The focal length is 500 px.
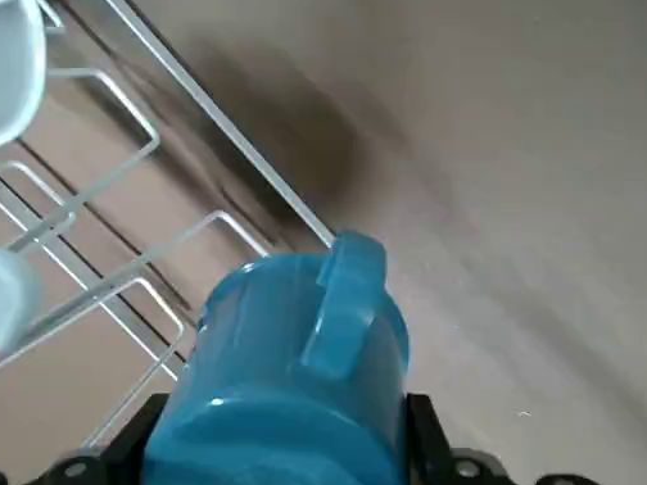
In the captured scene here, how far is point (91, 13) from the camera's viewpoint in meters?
0.240

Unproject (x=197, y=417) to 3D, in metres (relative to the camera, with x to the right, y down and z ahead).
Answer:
(-0.028, 0.039, 0.109)

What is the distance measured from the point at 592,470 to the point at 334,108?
256mm

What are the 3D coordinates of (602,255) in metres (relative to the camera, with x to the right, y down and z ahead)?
(0.138, 0.007, 0.247)

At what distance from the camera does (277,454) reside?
0.110 m

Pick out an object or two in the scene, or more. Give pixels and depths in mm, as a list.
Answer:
- light blue cup [284, 411]: 107 mm

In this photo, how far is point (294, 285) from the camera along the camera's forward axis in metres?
0.145

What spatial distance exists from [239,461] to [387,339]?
0.055 m

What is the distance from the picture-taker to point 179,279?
283 millimetres

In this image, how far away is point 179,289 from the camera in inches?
11.23

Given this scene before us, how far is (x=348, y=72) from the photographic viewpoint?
0.234m

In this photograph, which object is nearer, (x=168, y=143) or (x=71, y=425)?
(x=168, y=143)

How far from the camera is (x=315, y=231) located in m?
0.257

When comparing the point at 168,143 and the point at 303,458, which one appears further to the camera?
the point at 168,143

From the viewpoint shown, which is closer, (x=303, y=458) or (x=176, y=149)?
(x=303, y=458)

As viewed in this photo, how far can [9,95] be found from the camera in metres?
0.145

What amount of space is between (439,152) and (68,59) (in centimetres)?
19.0

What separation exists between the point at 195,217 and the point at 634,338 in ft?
0.788
